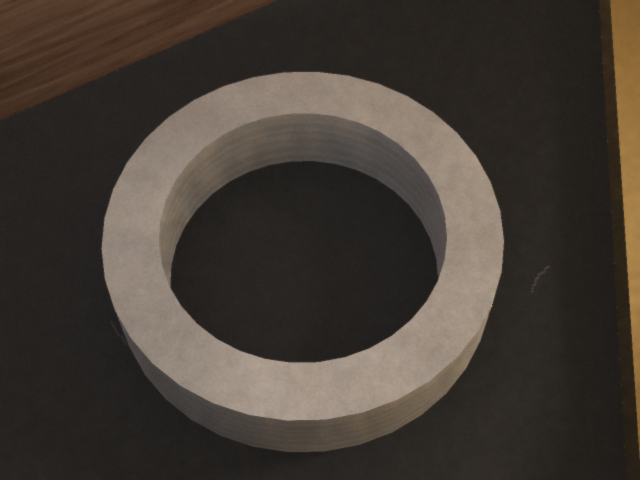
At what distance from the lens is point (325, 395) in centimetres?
25.0

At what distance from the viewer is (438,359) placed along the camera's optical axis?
0.837ft

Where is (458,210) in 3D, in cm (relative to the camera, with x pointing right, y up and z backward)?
(3.7, 0.8, -27.6)

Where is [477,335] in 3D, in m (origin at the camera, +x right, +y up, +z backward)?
(0.040, -0.024, -0.265)

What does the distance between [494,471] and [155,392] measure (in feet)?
0.299

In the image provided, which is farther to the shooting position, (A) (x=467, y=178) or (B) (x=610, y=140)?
(B) (x=610, y=140)

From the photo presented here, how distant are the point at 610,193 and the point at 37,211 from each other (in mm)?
169

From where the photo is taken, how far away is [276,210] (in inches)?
11.99

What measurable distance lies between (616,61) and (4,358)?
0.654 ft

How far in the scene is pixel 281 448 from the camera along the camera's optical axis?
26.7 cm

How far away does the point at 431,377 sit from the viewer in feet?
0.829

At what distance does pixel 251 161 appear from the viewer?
1.007ft

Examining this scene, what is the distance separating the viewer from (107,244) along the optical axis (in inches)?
10.68

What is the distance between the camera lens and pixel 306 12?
1.123 ft

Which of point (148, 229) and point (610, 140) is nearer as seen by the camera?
point (148, 229)

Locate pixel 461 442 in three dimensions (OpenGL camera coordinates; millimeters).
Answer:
(37, -53, -269)

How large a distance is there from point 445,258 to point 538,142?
0.068 m

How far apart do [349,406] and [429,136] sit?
83mm

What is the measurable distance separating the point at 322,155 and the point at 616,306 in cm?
9.5

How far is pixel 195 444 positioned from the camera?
269 mm

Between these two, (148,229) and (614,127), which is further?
(614,127)
